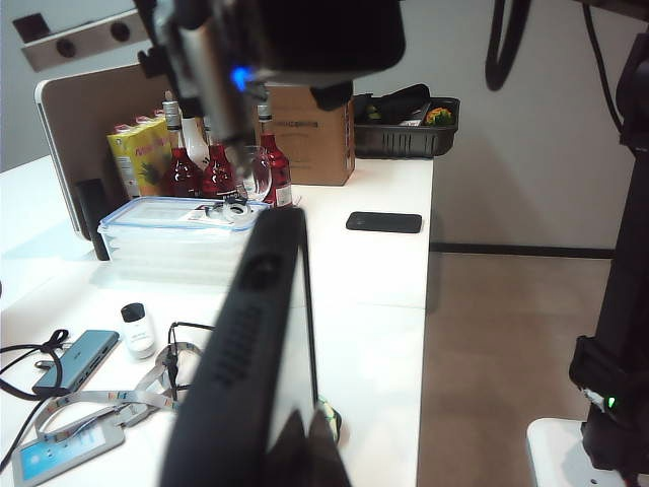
[request] How far is the lanyard badge at pixel x=71, y=446 from where the picture was taken? Tell me briefly.
[reply] It's about 52.3 centimeters away.
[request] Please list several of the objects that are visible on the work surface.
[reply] Bottles, cartons, a cardboard box, a clear container, a phone and cables.
[request] Measured from the camera, is the white desk at pixel x=375, y=294 farther than the spot at pixel x=351, y=149? Write 1 for yes and 0 for no.
[reply] 0
[request] Please report the distance between the lens and the small white bottle at pixel x=137, y=329. Tell me briefly.
[reply] 68.5 centimeters from the camera.
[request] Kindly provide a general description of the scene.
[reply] The image shows an indoor workspace with a white table carrying assorted household items and electronics. Dark mechanical equipment extends across the foreground and the top of the view. A plain pale wall and a brown floor are visible beyond the table.
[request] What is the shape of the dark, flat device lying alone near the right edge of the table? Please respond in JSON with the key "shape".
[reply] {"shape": "rectangular"}
